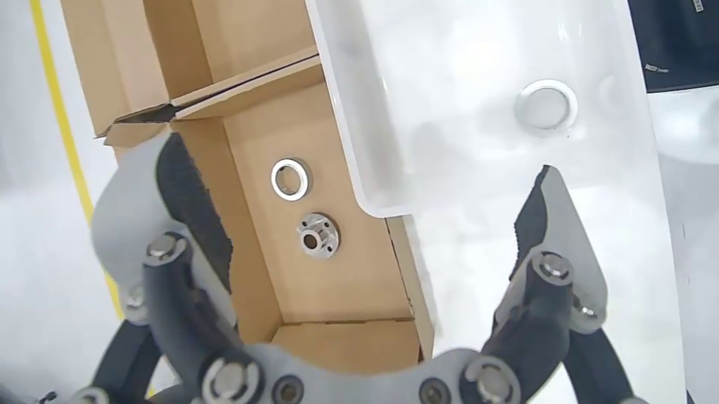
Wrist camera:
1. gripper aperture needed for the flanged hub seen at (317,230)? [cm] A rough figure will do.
5 centimeters
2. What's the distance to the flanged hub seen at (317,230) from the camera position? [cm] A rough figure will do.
40 centimeters
